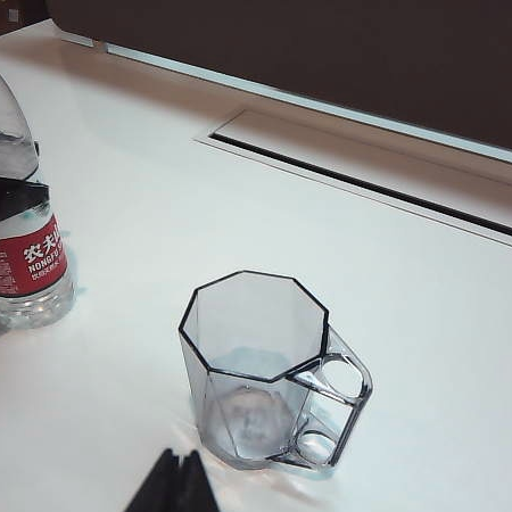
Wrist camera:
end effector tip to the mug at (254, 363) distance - 242 millimetres
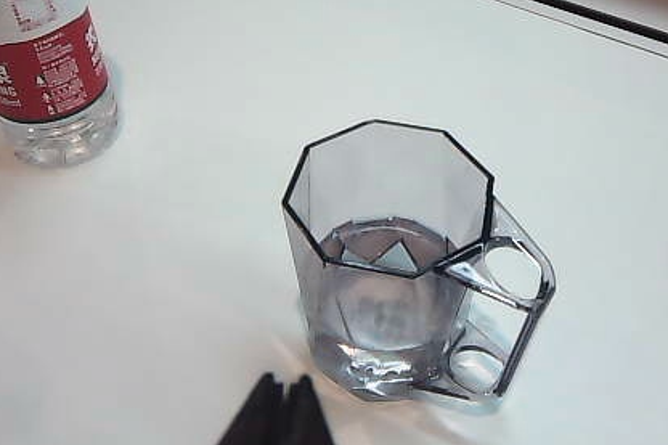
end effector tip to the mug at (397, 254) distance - 230 millimetres
